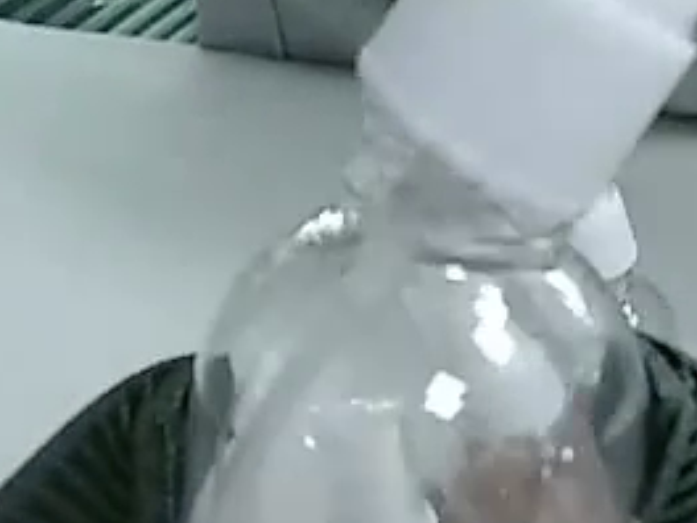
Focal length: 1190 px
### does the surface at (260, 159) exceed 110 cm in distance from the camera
No

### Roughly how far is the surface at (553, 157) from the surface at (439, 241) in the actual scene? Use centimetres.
Close to 1.4 cm.

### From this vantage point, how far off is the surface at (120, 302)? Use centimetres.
Looks like 47.2 cm.

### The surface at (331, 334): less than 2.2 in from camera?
No

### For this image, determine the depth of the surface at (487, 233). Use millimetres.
Around 106 mm.

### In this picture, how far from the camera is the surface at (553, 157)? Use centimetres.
9.9 cm or so.

